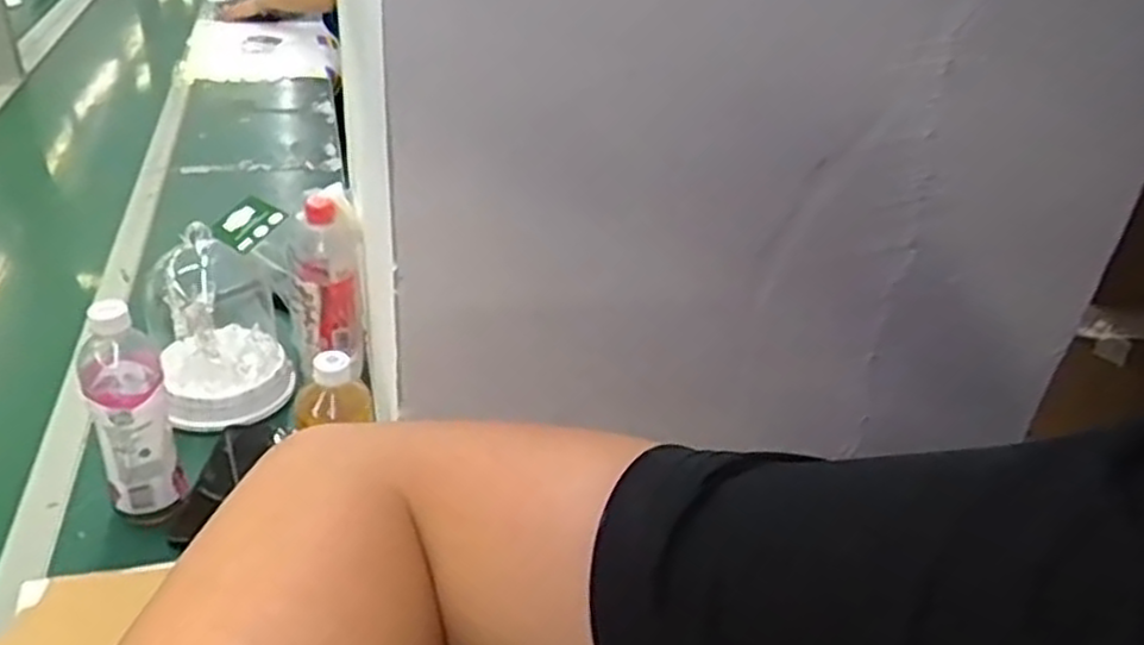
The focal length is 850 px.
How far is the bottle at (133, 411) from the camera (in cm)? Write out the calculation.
Opposite edges: (103, 300), (154, 523)
Actual size ≈ 20.8 cm
Size in the image = √((154 − 103)² + (523 − 300)²) = 229 px
Depth = focal length × actual size ÷ size in the image = 850 × 20.8 ÷ 229 = 77.2 cm
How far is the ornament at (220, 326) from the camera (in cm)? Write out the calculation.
Opposite edges: (193, 221), (242, 425)
Actual size ≈ 23.0 cm
Size in the image = √((242 − 193)² + (425 − 221)²) = 210 px
Depth = focal length × actual size ÷ size in the image = 850 × 23.0 ÷ 210 = 93.1 cm
